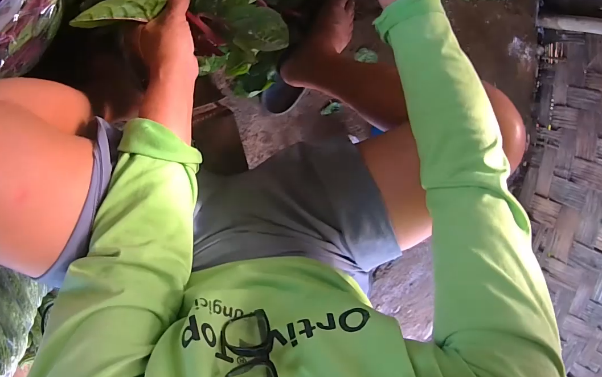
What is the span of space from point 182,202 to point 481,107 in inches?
12.87

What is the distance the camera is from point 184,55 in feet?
1.189

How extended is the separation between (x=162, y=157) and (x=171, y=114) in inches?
2.08

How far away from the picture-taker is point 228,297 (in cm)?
31.4

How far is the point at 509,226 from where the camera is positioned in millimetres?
288

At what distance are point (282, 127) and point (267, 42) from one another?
0.317 m

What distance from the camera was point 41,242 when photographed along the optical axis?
24.4cm

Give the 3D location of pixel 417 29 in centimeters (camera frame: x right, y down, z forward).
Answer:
(13.4, -16.7, 34.1)

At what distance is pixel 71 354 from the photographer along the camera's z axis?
0.194 m

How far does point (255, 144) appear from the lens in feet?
2.518

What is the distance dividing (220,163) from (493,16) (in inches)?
45.36

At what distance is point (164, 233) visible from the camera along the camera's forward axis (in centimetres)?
30.8

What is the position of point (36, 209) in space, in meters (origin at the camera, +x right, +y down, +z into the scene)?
(-0.214, 0.022, 0.227)

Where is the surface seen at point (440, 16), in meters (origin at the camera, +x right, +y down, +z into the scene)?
(0.161, -0.181, 0.333)

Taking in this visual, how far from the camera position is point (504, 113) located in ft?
1.300

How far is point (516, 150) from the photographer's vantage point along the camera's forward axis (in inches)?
15.37
